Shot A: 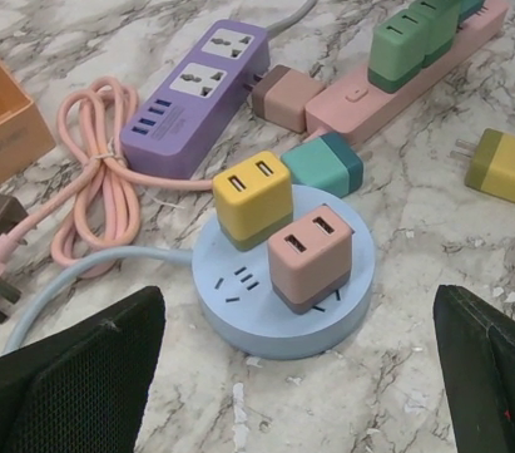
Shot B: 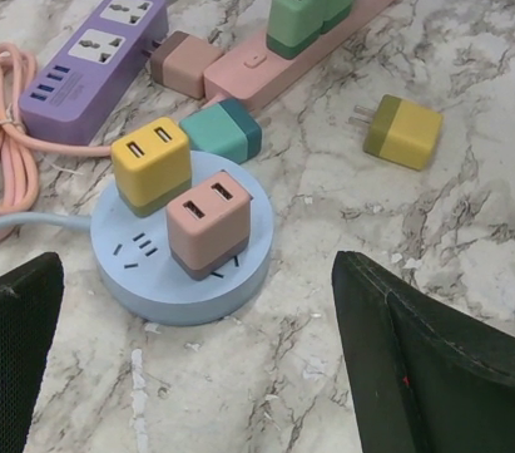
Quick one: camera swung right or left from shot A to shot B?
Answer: Right.
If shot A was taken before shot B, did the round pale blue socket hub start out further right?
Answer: Yes.
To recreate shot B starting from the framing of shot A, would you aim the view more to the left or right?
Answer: Right.
